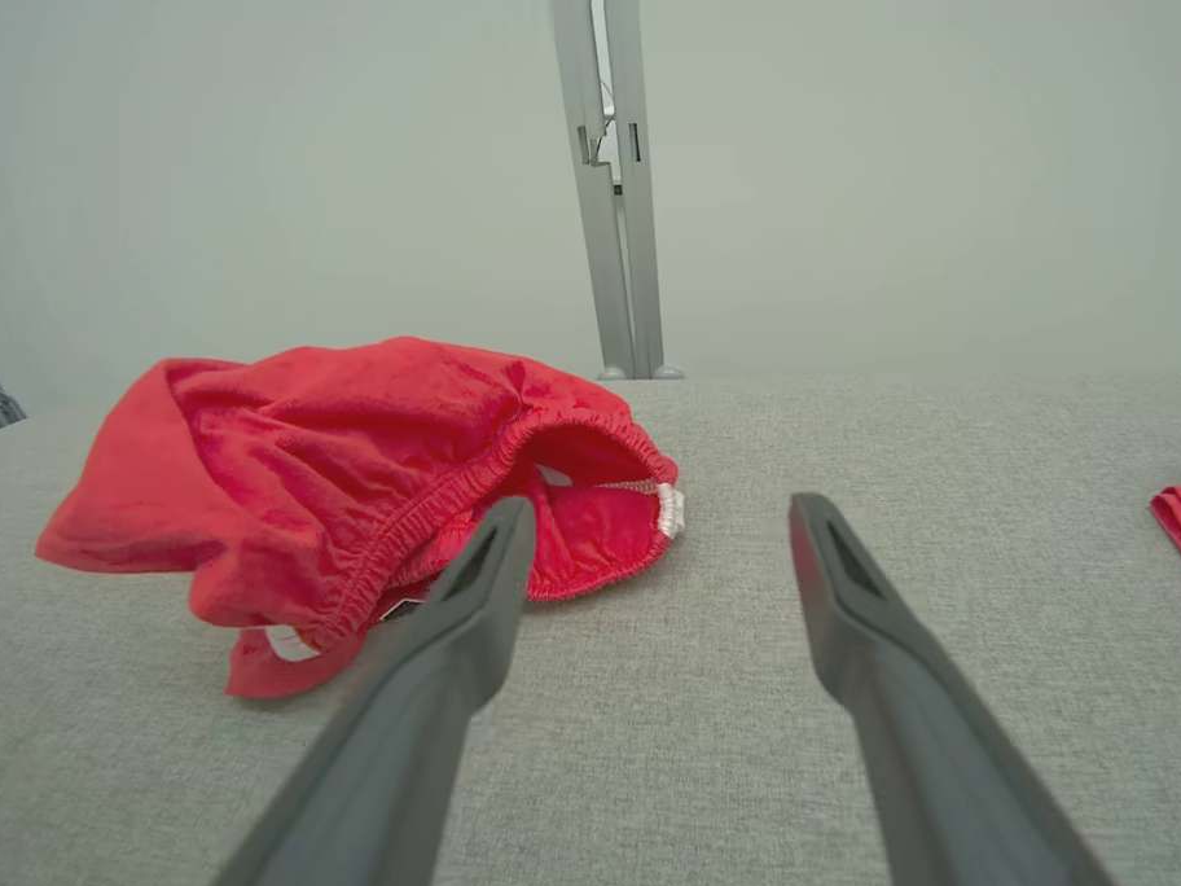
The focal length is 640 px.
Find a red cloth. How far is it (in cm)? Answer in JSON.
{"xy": [301, 474], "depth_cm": 21.6}
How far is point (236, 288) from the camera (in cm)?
80.4
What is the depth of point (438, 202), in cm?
70.2
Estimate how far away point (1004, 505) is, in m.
0.300
